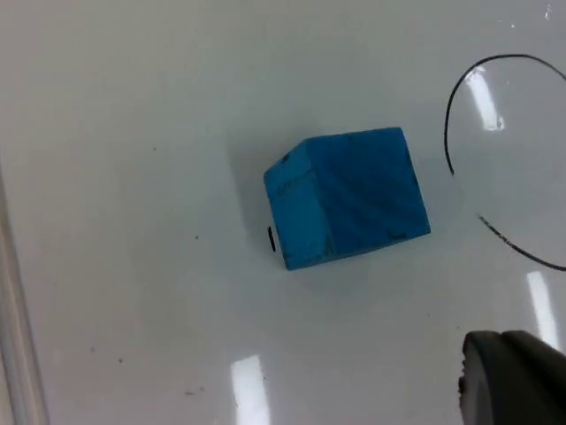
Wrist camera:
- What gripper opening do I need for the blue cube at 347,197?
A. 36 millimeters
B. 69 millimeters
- B.
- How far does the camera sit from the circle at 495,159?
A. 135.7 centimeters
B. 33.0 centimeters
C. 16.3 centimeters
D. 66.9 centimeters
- B.
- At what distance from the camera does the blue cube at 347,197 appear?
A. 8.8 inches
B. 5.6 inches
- A.
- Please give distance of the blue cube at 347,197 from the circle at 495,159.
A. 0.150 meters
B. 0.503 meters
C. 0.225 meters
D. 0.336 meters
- A.
